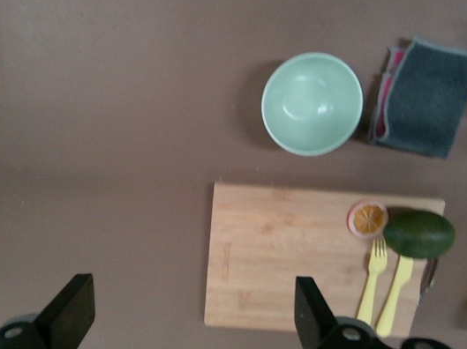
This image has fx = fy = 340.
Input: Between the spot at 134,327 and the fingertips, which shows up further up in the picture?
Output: The fingertips are further up in the picture.
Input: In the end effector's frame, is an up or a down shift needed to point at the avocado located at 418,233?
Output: For pointing at the avocado located at 418,233, the required vertical shift in the gripper frame is down.
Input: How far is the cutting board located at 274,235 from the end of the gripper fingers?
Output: Distance is 34.9 cm.
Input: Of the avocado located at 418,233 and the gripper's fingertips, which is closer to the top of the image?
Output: The avocado located at 418,233 is closer to the top edge than the gripper's fingertips.
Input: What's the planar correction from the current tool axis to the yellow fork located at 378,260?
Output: Aligning the claw with the yellow fork located at 378,260 in the gripper frame takes 24.5 cm right and 12.5 cm down.
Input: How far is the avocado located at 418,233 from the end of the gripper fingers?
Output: Distance is 37.9 cm.
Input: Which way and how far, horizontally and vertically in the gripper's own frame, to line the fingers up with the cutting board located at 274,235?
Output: Move the gripper 9.2 cm right and 8.9 cm down.
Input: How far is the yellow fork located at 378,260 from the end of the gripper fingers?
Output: Distance is 42.0 cm.
